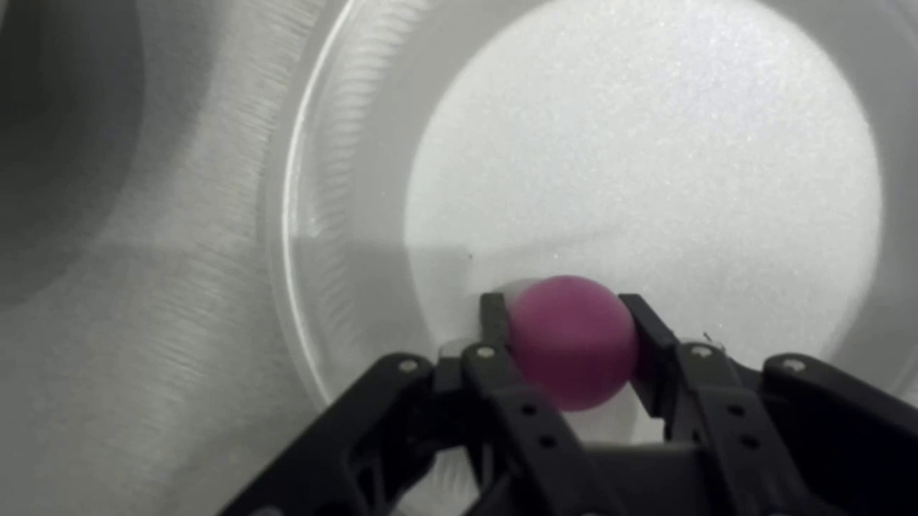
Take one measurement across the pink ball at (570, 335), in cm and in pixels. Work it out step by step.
Real size ≈ 3.9 cm
Edges: (561, 275), (582, 411)
Apparent size = √((582 − 561)² + (411 − 275)²) = 138 px
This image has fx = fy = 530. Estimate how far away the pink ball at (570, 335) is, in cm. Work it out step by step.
Depth = focal length × real size ÷ apparent size = 530 × 3.9 ÷ 138 = 15.0 cm
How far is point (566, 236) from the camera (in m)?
0.177
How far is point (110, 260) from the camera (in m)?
0.180
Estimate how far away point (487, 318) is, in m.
0.148
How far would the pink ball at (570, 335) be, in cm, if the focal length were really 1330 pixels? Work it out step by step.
Depth = focal length × real size ÷ apparent size = 1330 × 3.9 ÷ 138 = 37.6 cm
